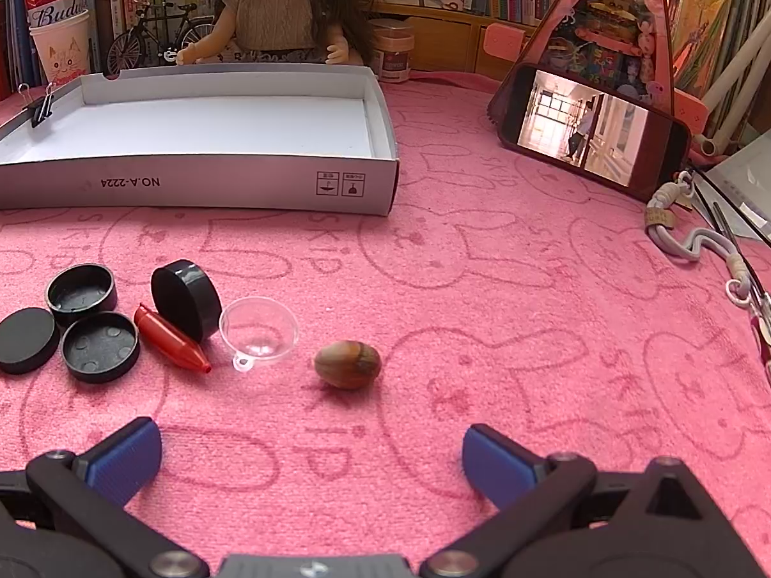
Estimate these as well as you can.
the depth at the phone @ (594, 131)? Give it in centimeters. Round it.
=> 33
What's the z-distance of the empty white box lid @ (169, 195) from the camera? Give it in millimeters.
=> 261
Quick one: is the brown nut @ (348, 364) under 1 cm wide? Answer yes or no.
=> no
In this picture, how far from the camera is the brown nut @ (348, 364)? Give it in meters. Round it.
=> 0.17
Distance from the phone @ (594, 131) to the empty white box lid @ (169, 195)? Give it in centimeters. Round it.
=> 33
